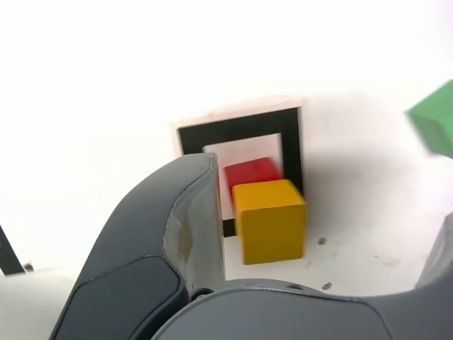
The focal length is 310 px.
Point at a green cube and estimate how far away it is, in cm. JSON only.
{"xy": [445, 119], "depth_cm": 21.4}
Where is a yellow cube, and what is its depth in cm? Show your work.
Position in the image: (270, 218)
Opposite edges: (266, 181), (276, 260)
Apparent size = √((276 − 266)² + (260 − 181)²) = 80 px
Actual size ≈ 5.5 cm
Distance = focal length × actual size / apparent size = 310 × 5.5 / 80 = 21.3 cm
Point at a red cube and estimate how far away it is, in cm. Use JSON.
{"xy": [249, 171], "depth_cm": 24.4}
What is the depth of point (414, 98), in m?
0.246
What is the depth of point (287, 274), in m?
0.307
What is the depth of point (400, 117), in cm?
25.2
